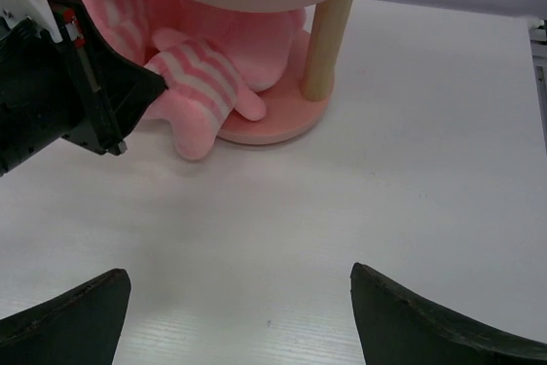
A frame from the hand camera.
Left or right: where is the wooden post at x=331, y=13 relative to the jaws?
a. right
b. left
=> a
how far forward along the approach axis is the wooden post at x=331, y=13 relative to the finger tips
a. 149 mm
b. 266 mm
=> b
